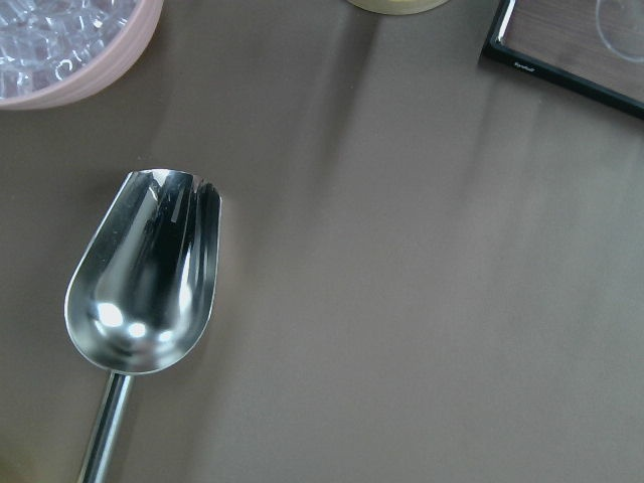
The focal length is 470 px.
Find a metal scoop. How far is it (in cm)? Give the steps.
Position in the image: (142, 292)
Edge pixels: (66, 292), (186, 355)
Size in the image = sqrt((186 - 66)^2 + (355 - 292)^2) = 136 px
True size ≈ 9.0 cm
Depth = focal length * true size / size in the image = 470 * 9.0 / 136 = 31.1 cm
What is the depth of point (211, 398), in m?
0.356
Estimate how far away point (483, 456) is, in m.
0.363
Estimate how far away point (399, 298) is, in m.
0.359
